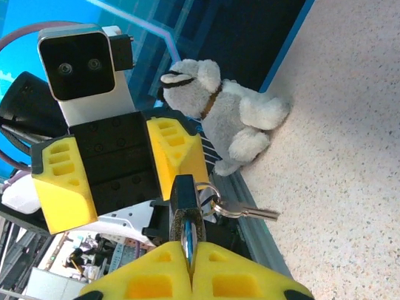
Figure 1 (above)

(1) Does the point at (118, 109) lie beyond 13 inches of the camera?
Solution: No.
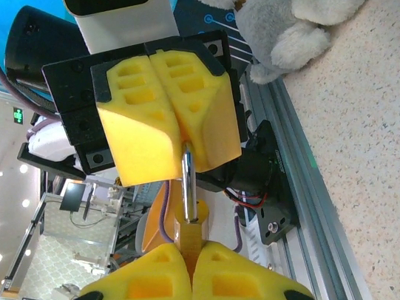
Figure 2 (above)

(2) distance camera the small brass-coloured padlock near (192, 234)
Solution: 3.3 inches.
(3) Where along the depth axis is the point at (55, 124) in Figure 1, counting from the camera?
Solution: 10.1 inches.
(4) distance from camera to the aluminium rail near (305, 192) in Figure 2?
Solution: 14.1 inches.
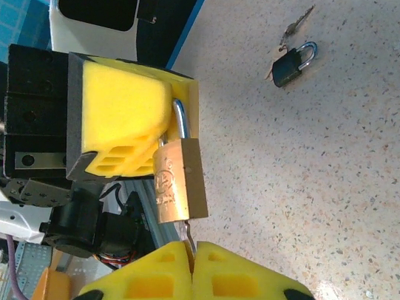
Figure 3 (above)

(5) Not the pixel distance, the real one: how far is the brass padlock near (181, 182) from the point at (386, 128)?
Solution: 7.1 inches.
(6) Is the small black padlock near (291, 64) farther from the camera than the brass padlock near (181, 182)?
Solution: Yes.
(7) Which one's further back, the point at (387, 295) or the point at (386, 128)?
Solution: The point at (386, 128).
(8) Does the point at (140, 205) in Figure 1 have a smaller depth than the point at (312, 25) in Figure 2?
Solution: No.
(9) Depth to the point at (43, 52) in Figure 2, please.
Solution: 7.8 inches.
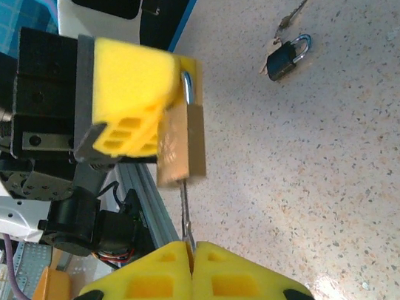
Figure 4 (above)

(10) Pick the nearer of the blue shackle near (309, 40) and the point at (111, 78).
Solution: The point at (111, 78).
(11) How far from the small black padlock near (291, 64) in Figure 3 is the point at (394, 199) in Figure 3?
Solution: 6.3 inches.
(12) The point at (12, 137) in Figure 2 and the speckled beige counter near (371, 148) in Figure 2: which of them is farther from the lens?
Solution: The point at (12, 137) in Figure 2.
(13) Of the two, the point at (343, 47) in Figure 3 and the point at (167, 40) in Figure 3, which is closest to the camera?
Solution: The point at (343, 47) in Figure 3.
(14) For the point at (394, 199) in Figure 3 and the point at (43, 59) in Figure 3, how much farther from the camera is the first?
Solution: 1.7 inches.
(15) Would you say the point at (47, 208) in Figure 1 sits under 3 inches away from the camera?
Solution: No.
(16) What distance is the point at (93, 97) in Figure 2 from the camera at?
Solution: 5.8 inches.
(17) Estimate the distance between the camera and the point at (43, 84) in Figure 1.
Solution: 10.3 inches.
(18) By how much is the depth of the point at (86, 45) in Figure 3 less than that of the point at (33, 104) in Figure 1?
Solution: 3.5 inches.
